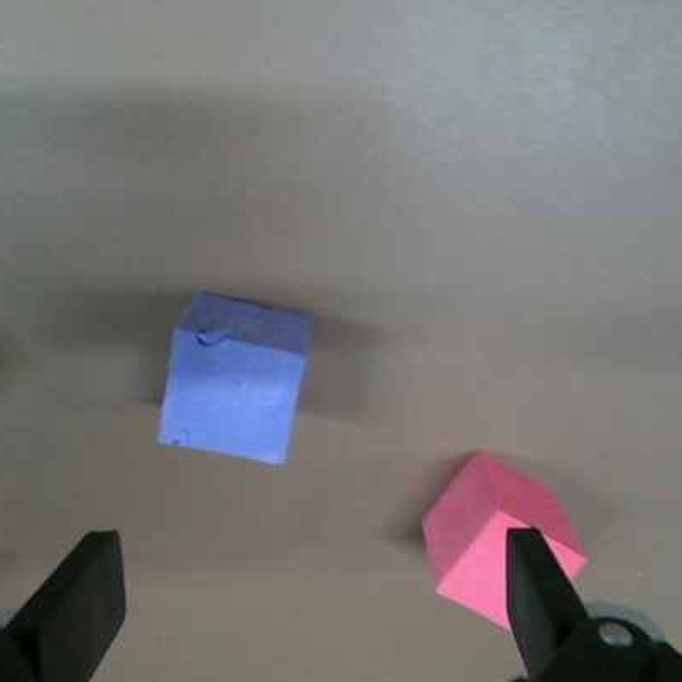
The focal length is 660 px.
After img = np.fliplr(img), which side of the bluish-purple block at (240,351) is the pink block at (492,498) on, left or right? Left
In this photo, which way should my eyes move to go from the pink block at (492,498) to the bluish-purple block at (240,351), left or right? Left
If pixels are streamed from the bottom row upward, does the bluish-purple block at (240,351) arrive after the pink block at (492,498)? Yes
